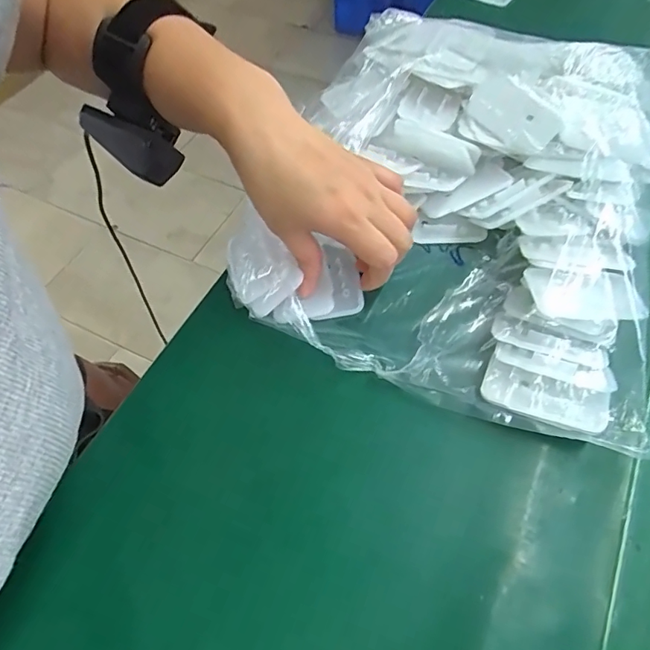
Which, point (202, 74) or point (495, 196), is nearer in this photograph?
point (202, 74)

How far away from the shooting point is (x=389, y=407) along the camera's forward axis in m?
0.30

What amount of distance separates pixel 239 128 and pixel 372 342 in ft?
0.49

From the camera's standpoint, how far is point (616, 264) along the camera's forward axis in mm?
290

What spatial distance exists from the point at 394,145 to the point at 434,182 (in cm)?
4.8

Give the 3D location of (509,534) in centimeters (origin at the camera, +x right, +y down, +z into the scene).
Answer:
(9.8, 11.1, 25.1)

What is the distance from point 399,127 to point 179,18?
0.540ft

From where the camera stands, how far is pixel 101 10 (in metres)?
0.29

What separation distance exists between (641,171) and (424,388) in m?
0.21

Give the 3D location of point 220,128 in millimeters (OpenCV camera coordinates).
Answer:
(-60, -112, 284)

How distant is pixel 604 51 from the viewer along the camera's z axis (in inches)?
13.86

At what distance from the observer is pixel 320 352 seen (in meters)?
0.31

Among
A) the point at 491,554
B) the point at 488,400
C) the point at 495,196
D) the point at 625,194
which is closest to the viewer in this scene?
the point at 491,554

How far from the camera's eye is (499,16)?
1.743 ft

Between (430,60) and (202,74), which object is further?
(430,60)

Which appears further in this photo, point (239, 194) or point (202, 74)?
point (239, 194)

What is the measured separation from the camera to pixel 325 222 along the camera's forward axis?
0.29 m

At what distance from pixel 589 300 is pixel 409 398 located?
119 millimetres

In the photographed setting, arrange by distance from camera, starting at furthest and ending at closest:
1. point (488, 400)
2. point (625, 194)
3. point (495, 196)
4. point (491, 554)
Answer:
1. point (495, 196)
2. point (625, 194)
3. point (488, 400)
4. point (491, 554)

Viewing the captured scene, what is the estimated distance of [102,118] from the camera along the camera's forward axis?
12.69 inches

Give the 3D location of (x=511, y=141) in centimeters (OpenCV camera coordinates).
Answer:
(13.1, -12.8, 33.9)

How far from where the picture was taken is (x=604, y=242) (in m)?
0.30

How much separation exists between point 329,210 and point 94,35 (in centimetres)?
16.8
